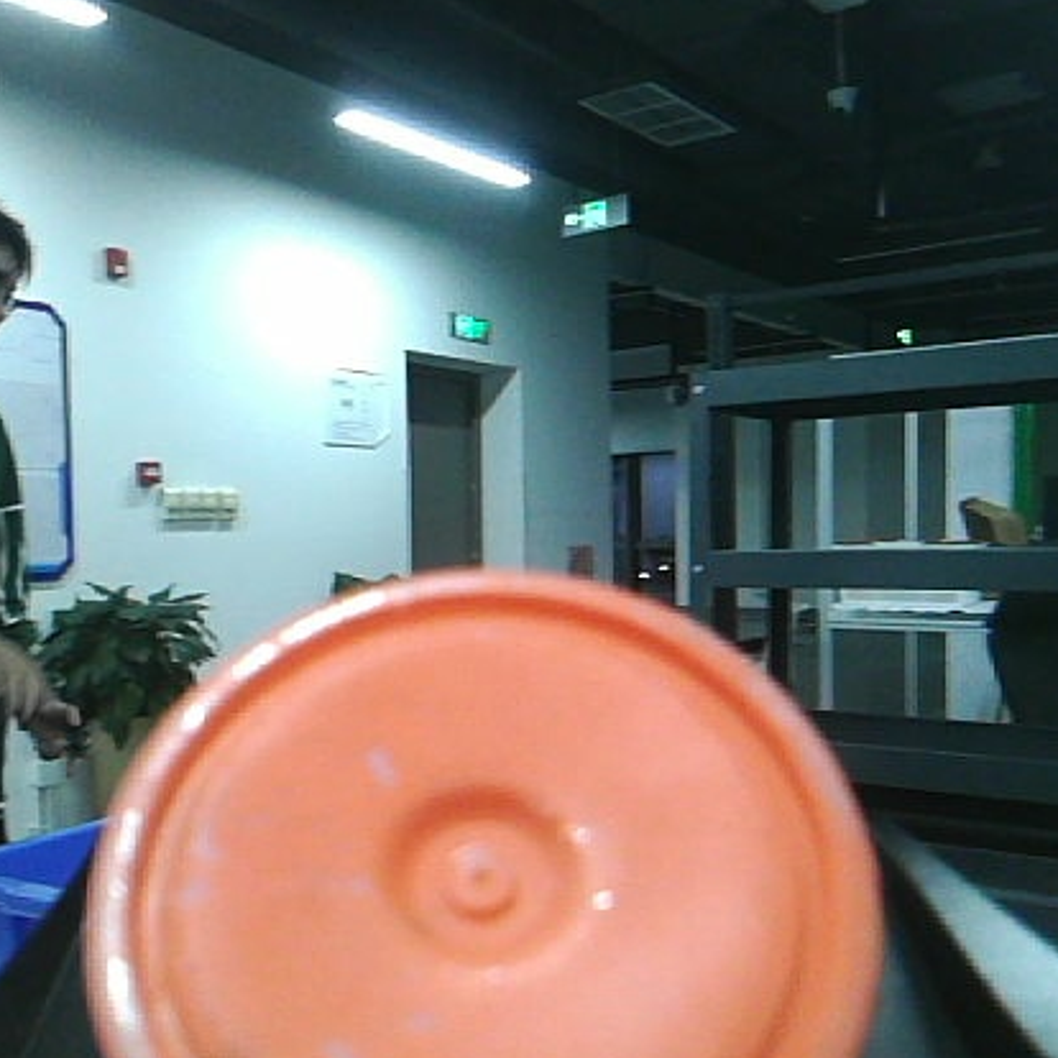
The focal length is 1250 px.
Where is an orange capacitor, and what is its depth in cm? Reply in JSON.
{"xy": [484, 890], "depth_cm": 7.6}
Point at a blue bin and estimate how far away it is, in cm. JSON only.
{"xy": [6, 885], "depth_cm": 95.5}
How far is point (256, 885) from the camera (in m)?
0.076
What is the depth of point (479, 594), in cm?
8.7
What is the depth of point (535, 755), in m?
0.081
